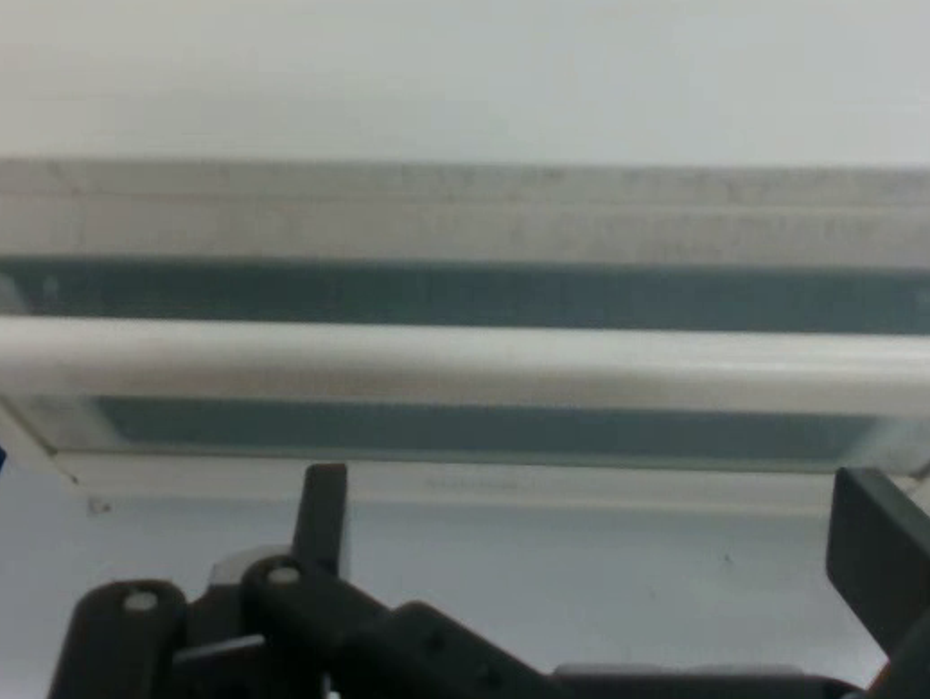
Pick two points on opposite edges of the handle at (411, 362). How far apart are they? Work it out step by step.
Real size ≈ 2.1 cm
Edge pixels: (410, 403), (412, 327)
Size in the image = sqrt((412 - 410)^2 + (403 - 327)^2) = 76 px
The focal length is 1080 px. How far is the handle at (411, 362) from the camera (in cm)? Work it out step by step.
Distance from the camera = focal length * real size / size in the image = 1080 * 2.1 / 76 = 29.8 cm
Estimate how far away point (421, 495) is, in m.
0.51
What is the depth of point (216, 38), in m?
0.32
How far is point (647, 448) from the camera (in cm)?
46.1
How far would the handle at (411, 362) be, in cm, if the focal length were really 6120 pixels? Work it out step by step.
Distance from the camera = focal length * real size / size in the image = 6120 * 2.1 / 76 = 169.1 cm
